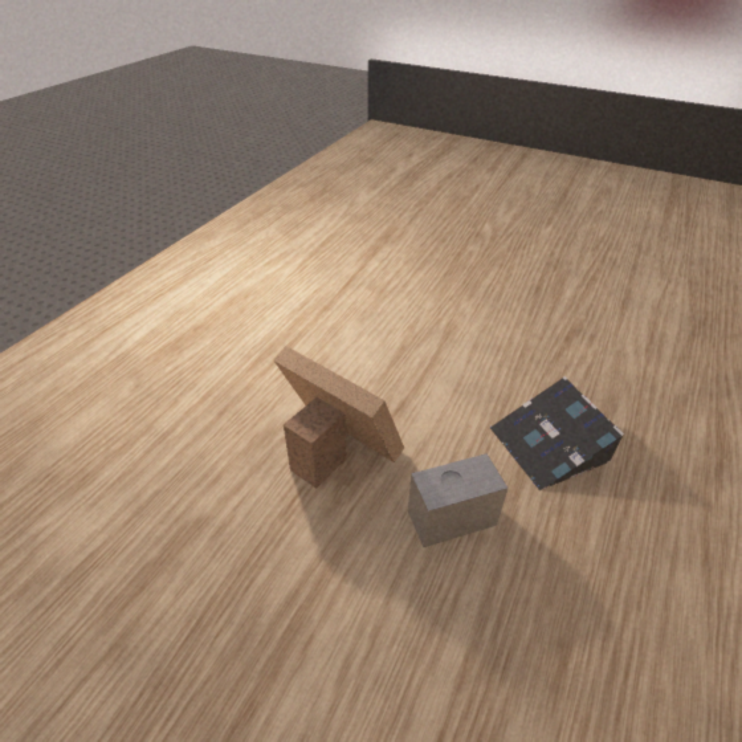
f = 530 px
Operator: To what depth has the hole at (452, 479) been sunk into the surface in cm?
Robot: about 0.3 centimeters
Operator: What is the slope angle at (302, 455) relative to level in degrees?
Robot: about 90 degrees
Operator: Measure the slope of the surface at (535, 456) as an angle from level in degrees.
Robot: about 27 degrees
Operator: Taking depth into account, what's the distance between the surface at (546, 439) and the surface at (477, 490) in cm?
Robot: about 16.1 centimeters
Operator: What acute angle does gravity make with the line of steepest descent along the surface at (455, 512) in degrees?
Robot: about 0 degrees
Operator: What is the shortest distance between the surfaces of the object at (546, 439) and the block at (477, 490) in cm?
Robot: about 6.6 centimeters
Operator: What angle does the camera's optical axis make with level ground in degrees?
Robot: about 43 degrees
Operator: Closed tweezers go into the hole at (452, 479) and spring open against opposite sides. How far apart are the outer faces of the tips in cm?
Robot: about 2.3 centimeters
